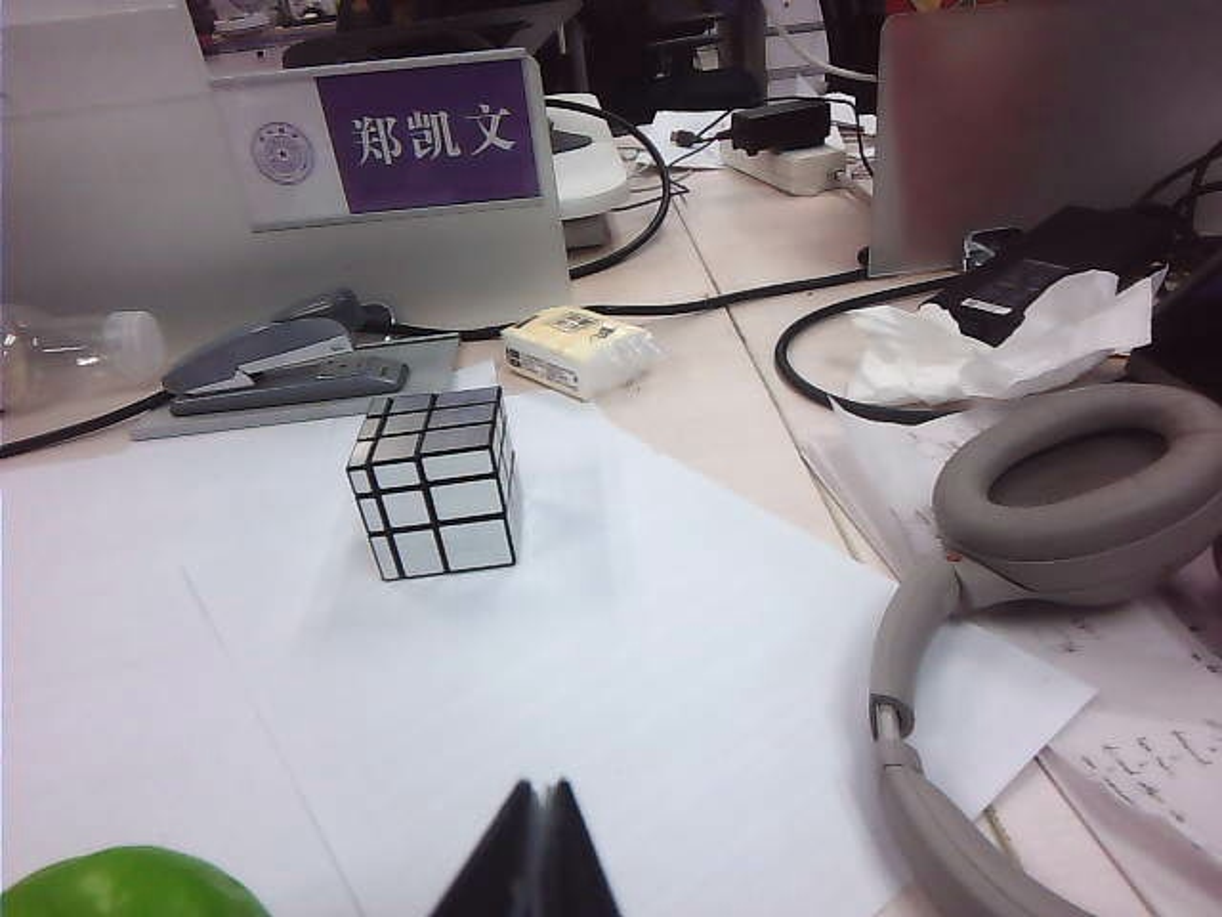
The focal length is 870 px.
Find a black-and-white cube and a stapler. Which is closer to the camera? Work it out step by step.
Black-and-white cube: at (430, 467), depth ~ 33.8 cm
Stapler: at (298, 358), depth ~ 50.8 cm
Compare the depths: 33.8 < 50.8
Answer: black-and-white cube
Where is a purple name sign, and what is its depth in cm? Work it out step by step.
Pixel: (422, 134)
Endpoints: (333, 146), (529, 126)
Size in the image = sqrt((529 - 333)**2 + (146 - 126)**2) = 197 px
Actual size ~ 11.8 cm
Depth = focal length * actual size / size in the image = 870 * 11.8 / 197 = 52.1 cm
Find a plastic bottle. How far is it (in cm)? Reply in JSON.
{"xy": [62, 358], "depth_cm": 54.5}
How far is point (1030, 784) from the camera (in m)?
0.254
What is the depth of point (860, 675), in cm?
29.7
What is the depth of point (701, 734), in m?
0.281
